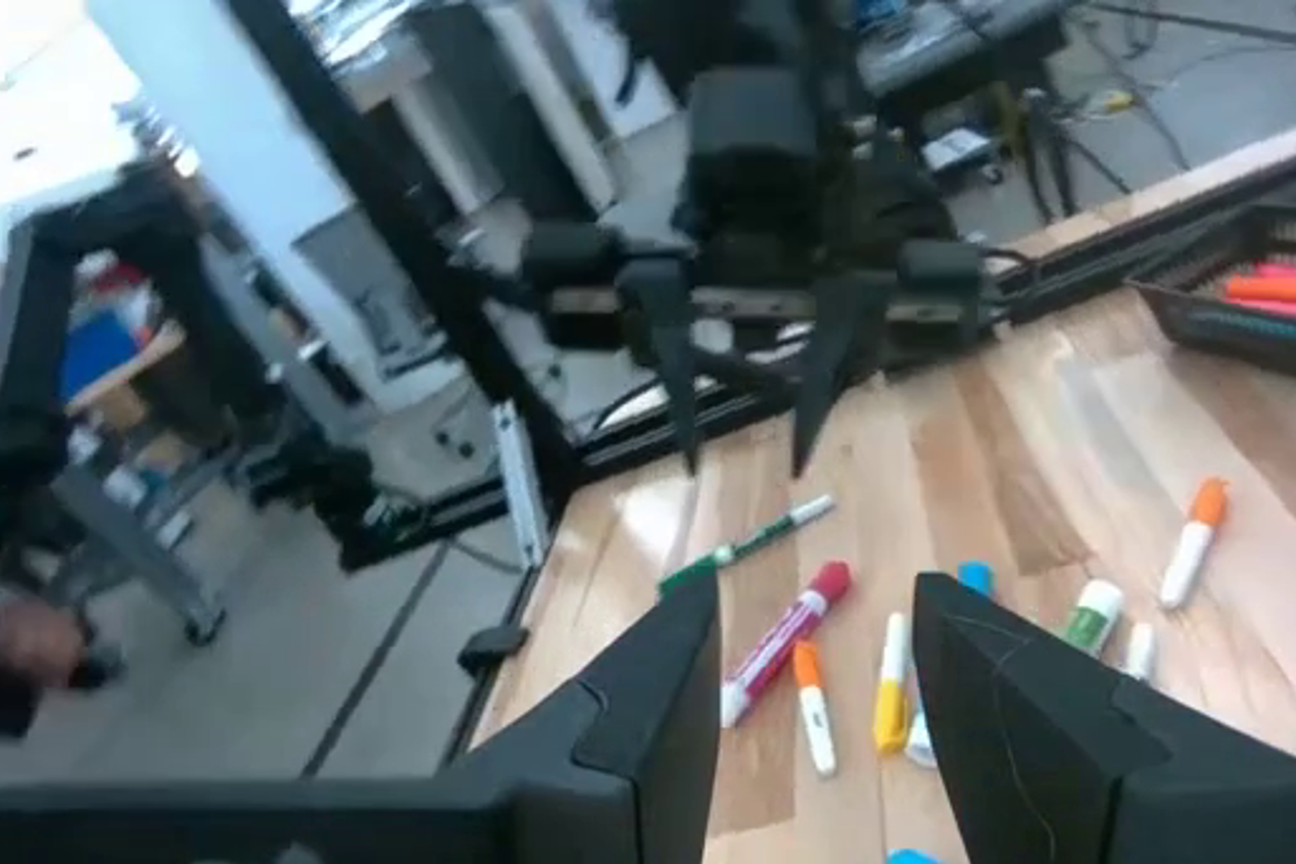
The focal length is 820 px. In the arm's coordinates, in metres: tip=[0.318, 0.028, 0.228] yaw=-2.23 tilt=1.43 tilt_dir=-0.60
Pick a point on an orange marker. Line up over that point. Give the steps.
Orange marker: pixel (1208, 506)
Going straight down, the gripper lands: below the picture
Error right in the picture ~ 0.153 m
Error up in the picture ~ 0.259 m
Picture right, in the arm's axes = (cos(yaw), sin(yaw)) = (cos(-2.23), sin(-2.23)) = (-0.612, -0.790)
Picture up, in the arm's axes = (-sin(yaw), cos(yaw)) = (0.790, -0.612)
Move = error right * picture right + error up * picture up = 0.153 * (-0.612, -0.790) + 0.259 * (0.790, -0.612) = (0.111, -0.279) m
Goal = tip + move = (0.318, 0.028) + (0.111, -0.279) = (0.429, -0.251) m
Distance to move = sqrt(0.111**2 + (-0.279)**2) = 0.300 m
Lined up before the move (within 0.02 m)? 0.300 >= 0.02, so no
